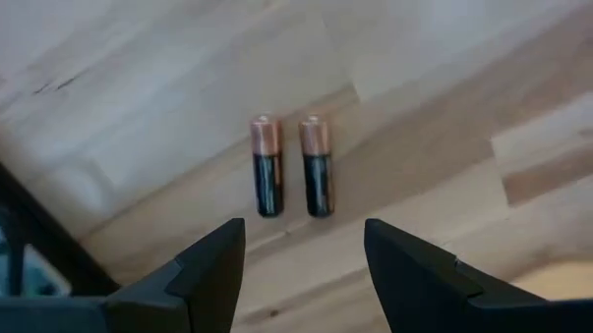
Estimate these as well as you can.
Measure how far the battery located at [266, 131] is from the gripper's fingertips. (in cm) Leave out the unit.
5.8
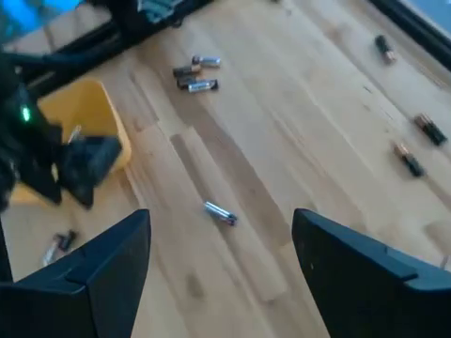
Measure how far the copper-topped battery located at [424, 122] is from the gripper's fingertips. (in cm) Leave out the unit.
43.9
